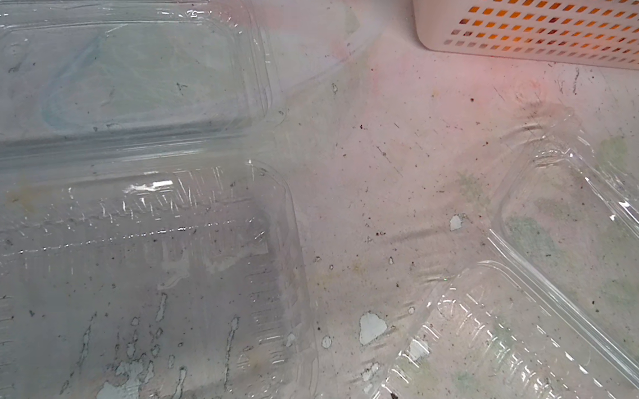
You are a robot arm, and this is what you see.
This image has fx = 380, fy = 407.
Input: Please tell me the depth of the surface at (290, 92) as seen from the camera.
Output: approximately 0.299 metres
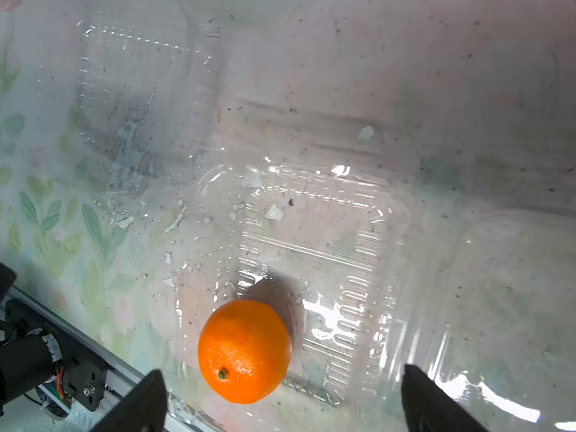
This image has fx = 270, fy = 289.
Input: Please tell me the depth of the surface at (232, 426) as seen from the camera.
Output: approximately 0.272 metres
